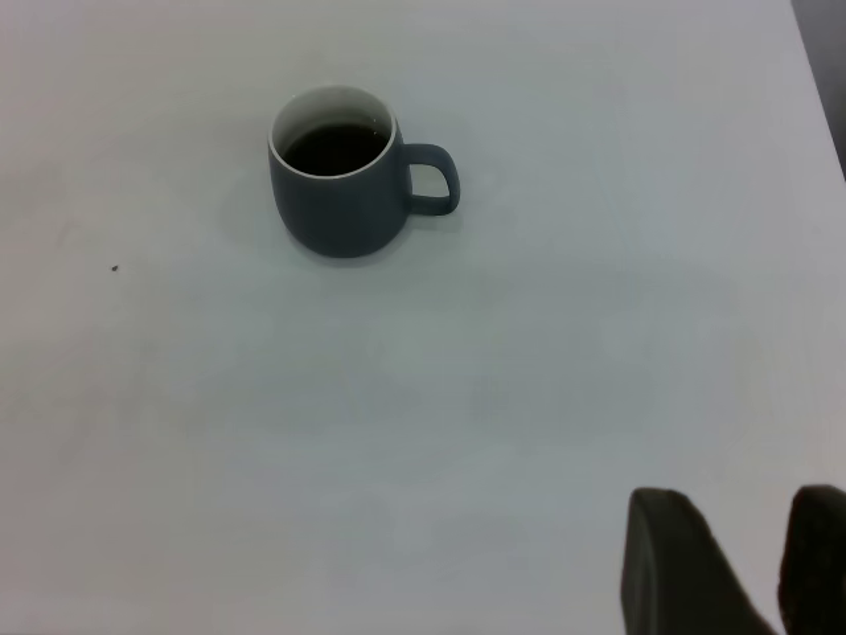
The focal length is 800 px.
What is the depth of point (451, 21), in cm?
71.9
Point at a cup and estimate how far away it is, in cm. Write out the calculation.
Location: (337, 205)
Endpoints: (315, 88), (393, 239)
Size in the image = √((393 - 315)² + (239 - 88)²) = 170 px
Actual size ≈ 11.6 cm
Depth = focal length · actual size / size in the image = 800 · 11.6 / 170 = 54.6 cm
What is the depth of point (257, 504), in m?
0.49
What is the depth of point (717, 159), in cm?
63.9
